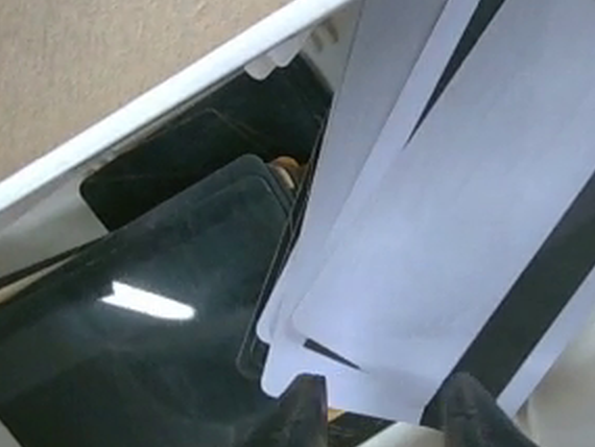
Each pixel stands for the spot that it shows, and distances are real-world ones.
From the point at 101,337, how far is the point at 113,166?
0.038 metres

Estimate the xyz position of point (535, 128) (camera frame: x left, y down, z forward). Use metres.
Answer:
(-0.047, -0.019, 0.162)

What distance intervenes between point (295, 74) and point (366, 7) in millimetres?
22

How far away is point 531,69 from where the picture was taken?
160 millimetres

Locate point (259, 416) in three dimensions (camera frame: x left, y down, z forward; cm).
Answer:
(0.9, 4.4, 18.7)

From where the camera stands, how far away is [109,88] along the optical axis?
0.620 ft

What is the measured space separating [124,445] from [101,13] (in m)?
0.098

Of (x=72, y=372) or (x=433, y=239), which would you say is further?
(x=72, y=372)

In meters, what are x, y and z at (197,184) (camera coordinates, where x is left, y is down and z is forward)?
(0.020, -0.008, 0.176)

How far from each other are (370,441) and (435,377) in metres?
0.039

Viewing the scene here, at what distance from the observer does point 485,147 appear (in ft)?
0.535

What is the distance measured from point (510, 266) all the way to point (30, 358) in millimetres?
111

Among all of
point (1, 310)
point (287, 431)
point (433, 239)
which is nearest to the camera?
point (287, 431)

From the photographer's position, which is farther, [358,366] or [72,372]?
[72,372]

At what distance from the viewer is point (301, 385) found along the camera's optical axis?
13.8 cm

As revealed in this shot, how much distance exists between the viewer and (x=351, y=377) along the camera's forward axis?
0.170 meters

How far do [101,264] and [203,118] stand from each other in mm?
39

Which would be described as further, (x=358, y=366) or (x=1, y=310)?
(x=1, y=310)

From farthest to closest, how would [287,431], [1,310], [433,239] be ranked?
1. [1,310]
2. [433,239]
3. [287,431]

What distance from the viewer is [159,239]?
18.0 centimetres

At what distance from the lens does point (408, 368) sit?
171mm

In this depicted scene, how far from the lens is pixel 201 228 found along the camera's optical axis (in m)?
0.177

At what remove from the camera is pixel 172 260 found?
0.593 ft
